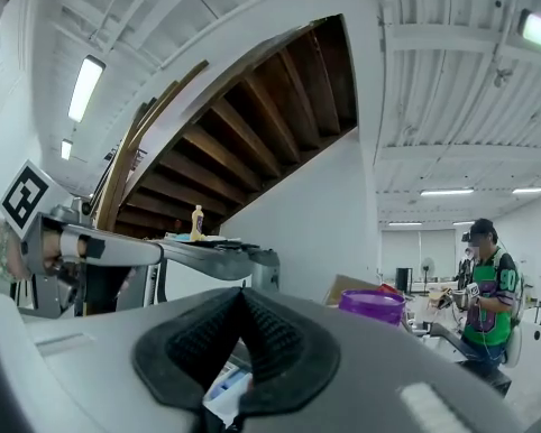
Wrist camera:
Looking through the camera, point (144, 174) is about 1.0 m away.
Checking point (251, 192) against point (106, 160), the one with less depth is point (251, 192).
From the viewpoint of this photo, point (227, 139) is 1.3 m away.
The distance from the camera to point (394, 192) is 3.5 m.
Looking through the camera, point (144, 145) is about 1.2 m away.
